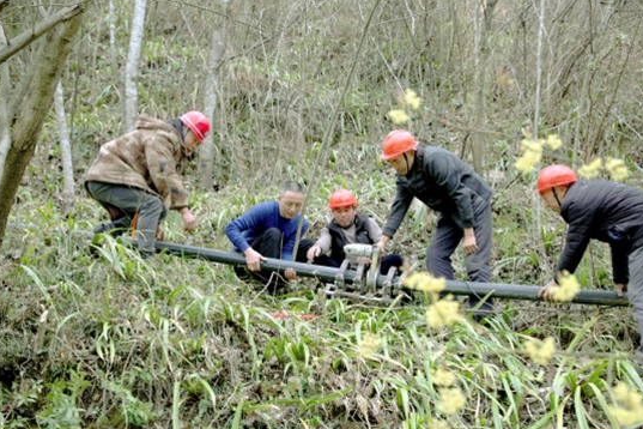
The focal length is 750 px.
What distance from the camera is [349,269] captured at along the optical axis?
5.80m

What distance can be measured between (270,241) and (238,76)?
4.25m

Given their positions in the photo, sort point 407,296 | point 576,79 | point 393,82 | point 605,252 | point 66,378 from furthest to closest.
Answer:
point 393,82 > point 576,79 > point 605,252 > point 407,296 > point 66,378

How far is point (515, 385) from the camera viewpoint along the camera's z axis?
448cm

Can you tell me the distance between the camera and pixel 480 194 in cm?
579

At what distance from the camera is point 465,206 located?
550cm

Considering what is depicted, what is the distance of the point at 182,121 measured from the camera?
559 centimetres

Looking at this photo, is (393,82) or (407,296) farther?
(393,82)

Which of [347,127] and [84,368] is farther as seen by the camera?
[347,127]

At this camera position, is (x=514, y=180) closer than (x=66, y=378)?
No

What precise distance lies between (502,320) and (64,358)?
299cm

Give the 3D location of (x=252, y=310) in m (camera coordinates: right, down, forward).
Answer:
(-0.45, 0.63, 4.89)

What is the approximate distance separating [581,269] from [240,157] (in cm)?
434

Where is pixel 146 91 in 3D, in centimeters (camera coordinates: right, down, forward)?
(-229, -161, 980)

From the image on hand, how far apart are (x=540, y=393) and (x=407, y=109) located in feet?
12.8

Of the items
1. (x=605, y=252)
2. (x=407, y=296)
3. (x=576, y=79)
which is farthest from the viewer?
(x=576, y=79)

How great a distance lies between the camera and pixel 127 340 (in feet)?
14.9

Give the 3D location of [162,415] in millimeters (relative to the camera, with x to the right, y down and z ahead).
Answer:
(-908, 1143, 4258)

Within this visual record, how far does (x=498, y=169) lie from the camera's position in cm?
825

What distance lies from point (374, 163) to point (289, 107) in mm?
1394

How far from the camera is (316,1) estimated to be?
8.79 meters

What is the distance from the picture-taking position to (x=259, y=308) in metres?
4.94

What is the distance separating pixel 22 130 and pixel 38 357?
139 cm
